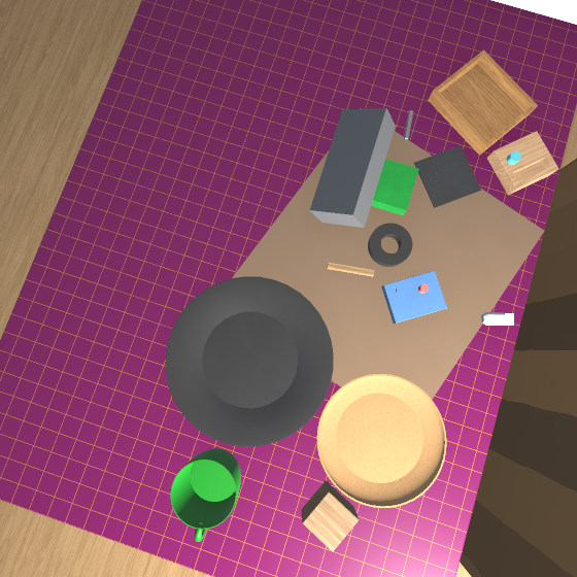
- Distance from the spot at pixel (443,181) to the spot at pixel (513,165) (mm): 109
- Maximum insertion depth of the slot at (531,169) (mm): 16
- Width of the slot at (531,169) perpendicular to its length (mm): 17
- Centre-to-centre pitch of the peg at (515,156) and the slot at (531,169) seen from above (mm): 35
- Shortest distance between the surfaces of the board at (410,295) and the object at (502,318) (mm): 59
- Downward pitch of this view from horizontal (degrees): 82
